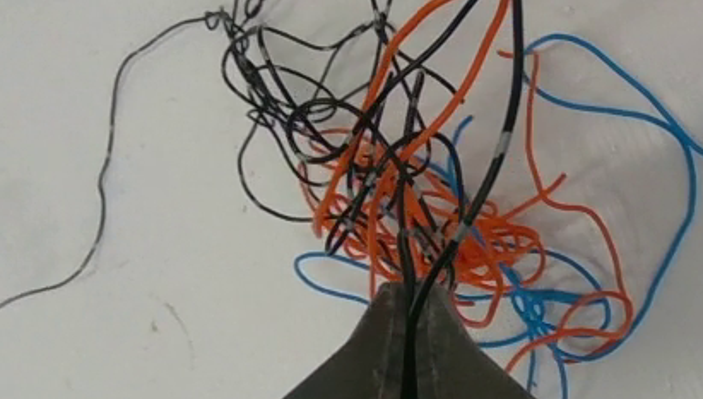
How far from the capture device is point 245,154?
0.341 metres

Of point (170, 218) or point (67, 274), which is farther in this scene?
point (67, 274)

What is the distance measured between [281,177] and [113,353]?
145 millimetres

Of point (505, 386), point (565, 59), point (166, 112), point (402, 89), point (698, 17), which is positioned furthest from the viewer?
point (166, 112)

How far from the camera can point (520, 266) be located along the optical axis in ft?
0.916

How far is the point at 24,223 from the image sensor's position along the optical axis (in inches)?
16.61

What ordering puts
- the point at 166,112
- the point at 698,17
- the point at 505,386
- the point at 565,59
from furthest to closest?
the point at 166,112 → the point at 565,59 → the point at 698,17 → the point at 505,386

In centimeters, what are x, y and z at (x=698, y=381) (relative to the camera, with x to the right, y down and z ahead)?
(12.3, 6.4, 25.2)

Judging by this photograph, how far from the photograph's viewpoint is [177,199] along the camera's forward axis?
365 millimetres

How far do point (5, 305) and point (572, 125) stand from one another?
337mm

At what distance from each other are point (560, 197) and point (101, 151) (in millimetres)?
236

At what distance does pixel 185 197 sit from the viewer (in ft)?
1.186

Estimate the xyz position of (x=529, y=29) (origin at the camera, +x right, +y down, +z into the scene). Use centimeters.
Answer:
(6.5, -6.3, 26.9)

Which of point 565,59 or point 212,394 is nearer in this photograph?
point 565,59

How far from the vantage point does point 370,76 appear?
30.4cm

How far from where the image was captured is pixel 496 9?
0.267m

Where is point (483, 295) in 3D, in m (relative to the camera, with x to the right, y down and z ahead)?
(0.051, 0.037, 0.286)

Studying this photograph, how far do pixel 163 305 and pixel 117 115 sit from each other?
9.7cm

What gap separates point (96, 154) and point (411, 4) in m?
0.189

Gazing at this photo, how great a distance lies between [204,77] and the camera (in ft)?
1.141

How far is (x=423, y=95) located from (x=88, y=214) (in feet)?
0.661

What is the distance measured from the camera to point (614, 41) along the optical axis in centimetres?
25.4
